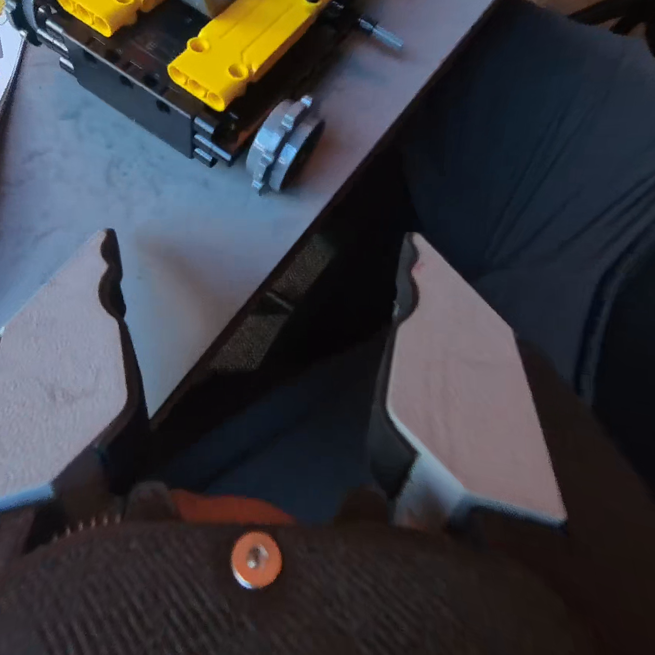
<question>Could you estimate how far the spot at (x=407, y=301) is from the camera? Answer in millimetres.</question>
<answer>104</answer>
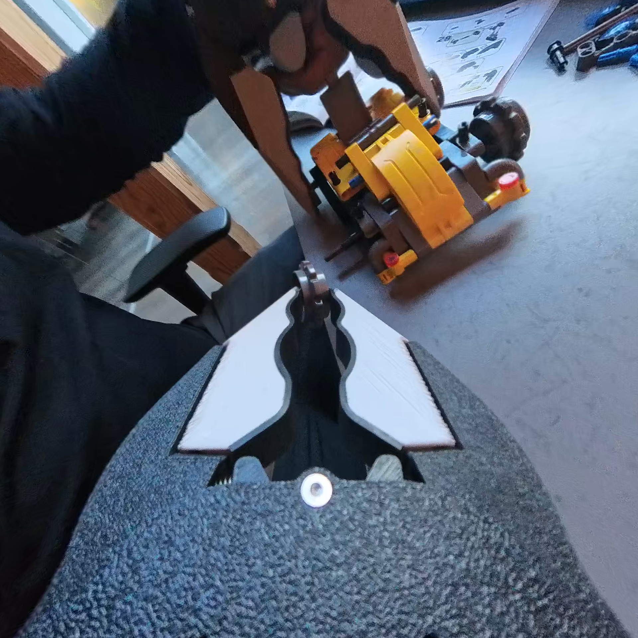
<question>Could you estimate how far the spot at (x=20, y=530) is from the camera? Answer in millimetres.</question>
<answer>172</answer>
